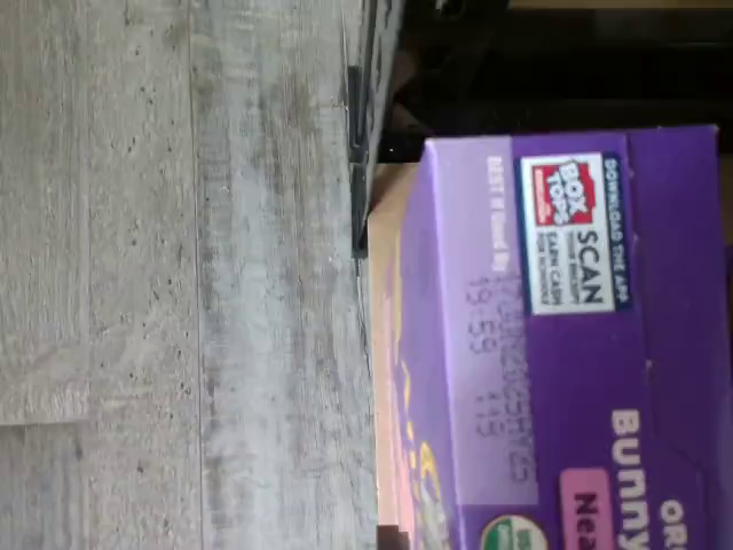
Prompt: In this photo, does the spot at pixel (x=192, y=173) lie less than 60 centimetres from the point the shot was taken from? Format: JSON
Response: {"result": true}

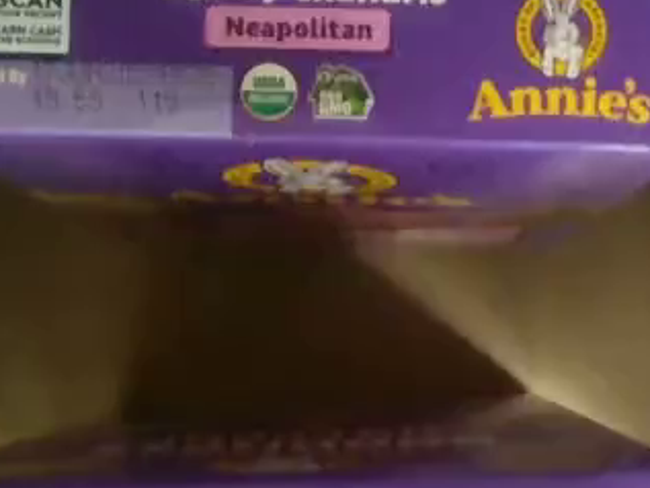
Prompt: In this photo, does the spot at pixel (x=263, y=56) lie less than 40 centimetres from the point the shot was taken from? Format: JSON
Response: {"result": true}

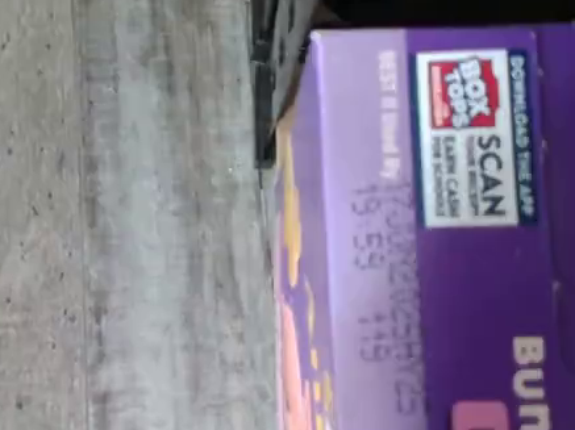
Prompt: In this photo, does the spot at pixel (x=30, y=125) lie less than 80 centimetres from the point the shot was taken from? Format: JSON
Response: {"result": true}

